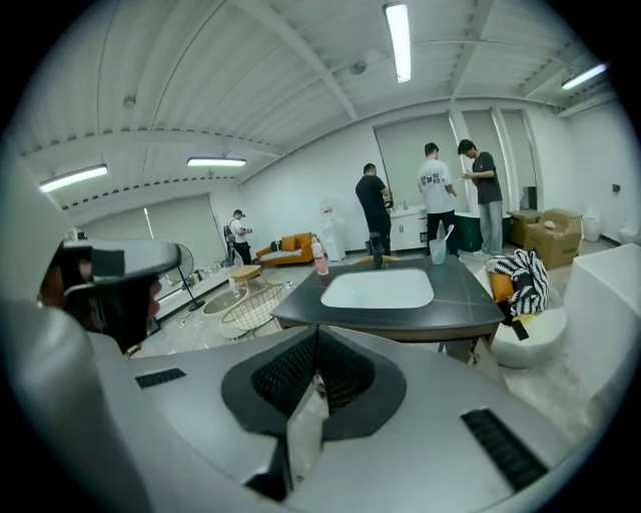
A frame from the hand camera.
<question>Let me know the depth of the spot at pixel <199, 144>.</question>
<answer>1.6 m</answer>
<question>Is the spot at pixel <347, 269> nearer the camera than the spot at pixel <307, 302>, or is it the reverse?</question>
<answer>the spot at pixel <307, 302></answer>
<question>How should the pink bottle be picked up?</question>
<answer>Grip it gently around its body, keeping it upright</answer>
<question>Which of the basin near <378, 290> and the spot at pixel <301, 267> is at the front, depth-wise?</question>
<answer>the basin near <378, 290></answer>
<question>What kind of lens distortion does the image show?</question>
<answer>Fisheye, with dark rounded corners</answer>
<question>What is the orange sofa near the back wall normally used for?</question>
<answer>Sitting on</answer>
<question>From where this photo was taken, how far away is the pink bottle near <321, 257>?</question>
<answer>0.8 m</answer>
